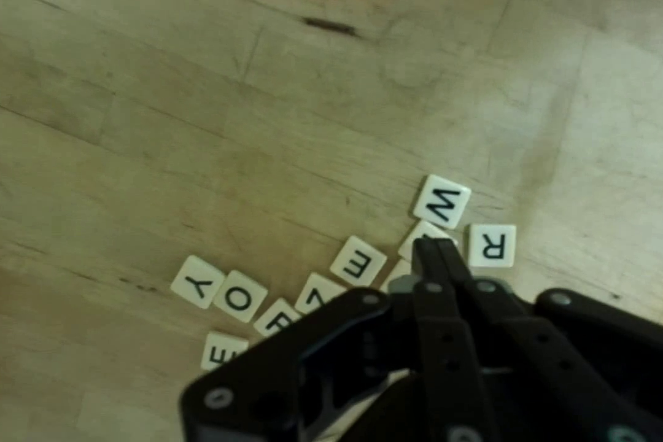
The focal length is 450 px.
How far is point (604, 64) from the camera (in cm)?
17.5
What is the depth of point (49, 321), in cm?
21.0
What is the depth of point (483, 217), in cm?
19.1
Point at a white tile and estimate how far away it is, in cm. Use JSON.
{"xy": [445, 195], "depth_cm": 18.4}
